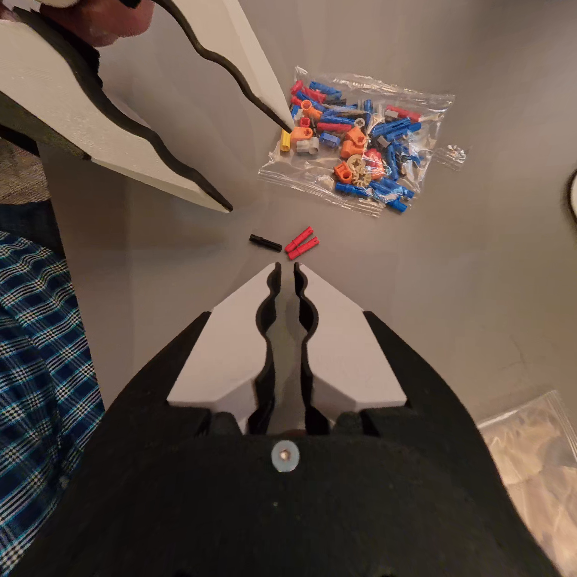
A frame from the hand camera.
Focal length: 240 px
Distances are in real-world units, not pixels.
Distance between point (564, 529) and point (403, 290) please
6.6 in
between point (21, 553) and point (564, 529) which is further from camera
Point (564, 529)
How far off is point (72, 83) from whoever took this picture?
3.5 in
